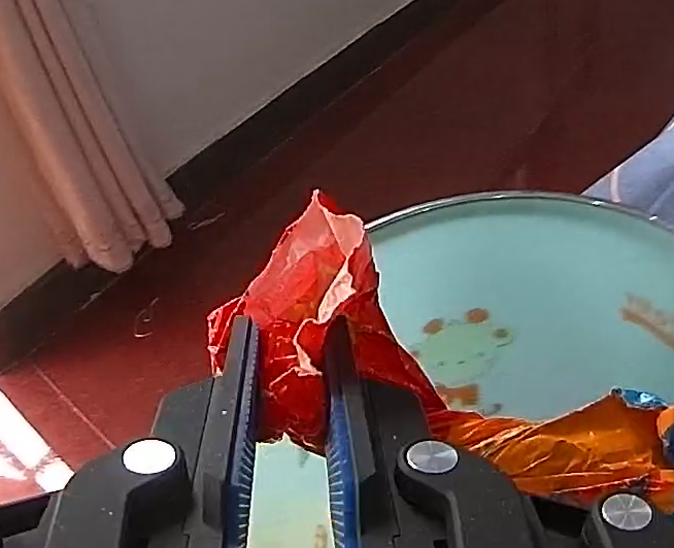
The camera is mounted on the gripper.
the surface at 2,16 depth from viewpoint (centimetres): 72.5
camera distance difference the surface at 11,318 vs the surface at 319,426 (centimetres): 93.9
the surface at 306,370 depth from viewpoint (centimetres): 10.4
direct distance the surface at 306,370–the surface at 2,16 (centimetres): 84.4
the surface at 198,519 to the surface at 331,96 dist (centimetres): 152.4
